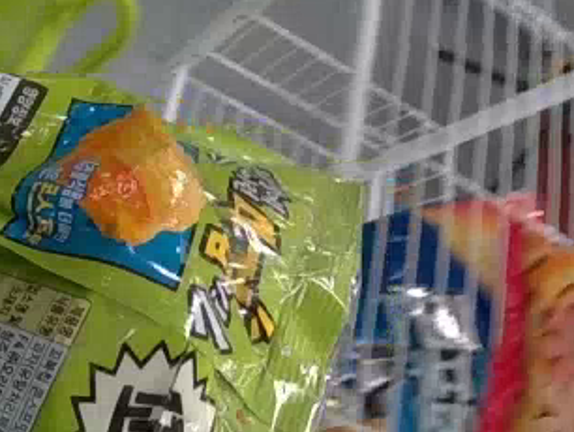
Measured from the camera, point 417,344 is 49.7 cm away.
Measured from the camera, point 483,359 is 47.3 cm away.
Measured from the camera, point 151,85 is 151.6 cm away.
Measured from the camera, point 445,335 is 48.7 cm away.
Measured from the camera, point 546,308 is 42.2 cm away.
